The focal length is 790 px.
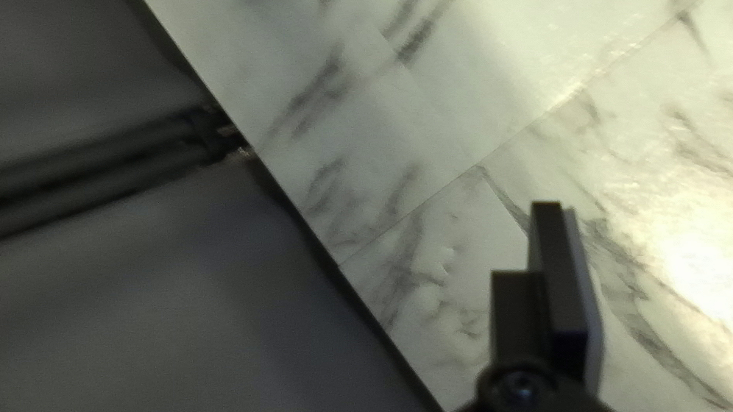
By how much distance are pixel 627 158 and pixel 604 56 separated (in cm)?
7.1

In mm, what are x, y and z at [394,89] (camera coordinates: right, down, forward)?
(22, -87, 601)

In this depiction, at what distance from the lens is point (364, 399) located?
2.073 feet

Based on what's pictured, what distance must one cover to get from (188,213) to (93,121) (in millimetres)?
92

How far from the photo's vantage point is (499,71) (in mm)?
558

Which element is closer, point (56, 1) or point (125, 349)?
point (125, 349)

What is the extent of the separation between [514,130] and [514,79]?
3.6 centimetres

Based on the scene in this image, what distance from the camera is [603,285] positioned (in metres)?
0.563

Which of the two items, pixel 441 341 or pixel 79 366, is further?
pixel 441 341

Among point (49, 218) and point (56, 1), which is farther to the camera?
point (56, 1)

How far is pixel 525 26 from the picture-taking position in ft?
1.773

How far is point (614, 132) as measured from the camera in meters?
0.530

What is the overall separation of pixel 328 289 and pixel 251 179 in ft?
0.370

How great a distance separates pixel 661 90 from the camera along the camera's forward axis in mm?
508

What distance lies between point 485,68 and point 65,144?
0.960ft

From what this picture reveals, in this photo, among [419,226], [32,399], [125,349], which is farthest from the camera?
[419,226]

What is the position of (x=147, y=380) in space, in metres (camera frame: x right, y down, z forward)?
(-0.137, 0.111, 0.520)

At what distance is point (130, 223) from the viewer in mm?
581

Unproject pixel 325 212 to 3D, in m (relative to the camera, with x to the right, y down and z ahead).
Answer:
(-0.032, 0.006, 0.660)

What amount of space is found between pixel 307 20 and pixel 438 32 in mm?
108

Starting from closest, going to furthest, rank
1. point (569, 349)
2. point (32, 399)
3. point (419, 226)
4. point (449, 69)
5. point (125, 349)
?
1. point (569, 349)
2. point (32, 399)
3. point (125, 349)
4. point (449, 69)
5. point (419, 226)

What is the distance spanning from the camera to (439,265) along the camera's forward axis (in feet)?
2.044

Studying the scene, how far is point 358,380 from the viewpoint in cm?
63.7
